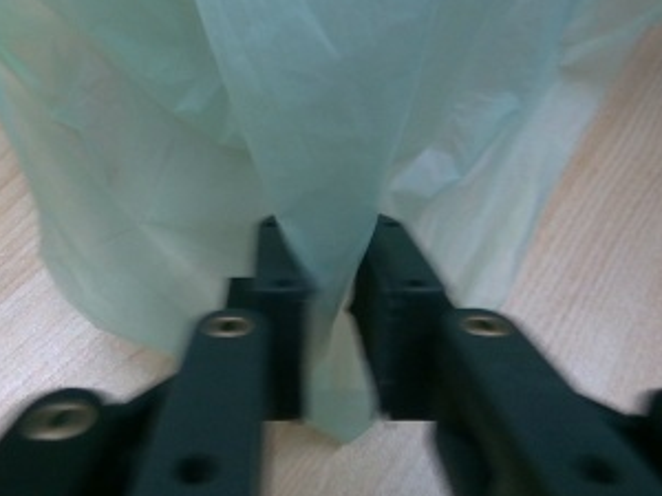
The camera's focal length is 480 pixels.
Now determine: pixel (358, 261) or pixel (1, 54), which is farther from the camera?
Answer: pixel (1, 54)
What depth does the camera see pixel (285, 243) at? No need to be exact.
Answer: 10 centimeters
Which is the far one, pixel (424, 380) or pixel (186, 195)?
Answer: pixel (186, 195)
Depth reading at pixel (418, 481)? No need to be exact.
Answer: 12 centimeters
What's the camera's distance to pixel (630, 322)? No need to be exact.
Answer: 15 centimeters
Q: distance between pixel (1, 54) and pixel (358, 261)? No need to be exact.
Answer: 17 centimeters
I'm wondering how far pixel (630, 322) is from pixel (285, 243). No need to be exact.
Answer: 11 centimeters
